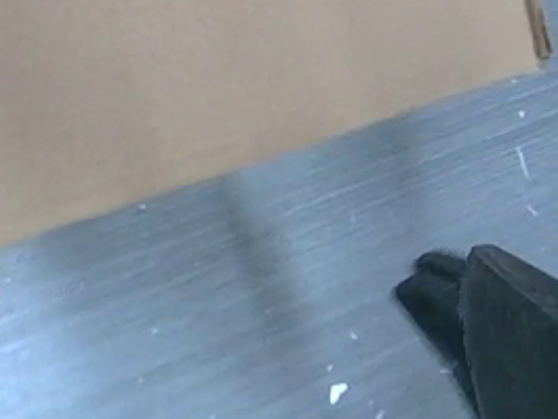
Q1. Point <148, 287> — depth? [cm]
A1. 35

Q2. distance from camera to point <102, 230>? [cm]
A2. 34

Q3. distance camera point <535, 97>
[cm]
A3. 44

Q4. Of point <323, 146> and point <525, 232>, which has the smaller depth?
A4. point <323, 146>

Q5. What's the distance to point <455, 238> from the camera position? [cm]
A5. 42

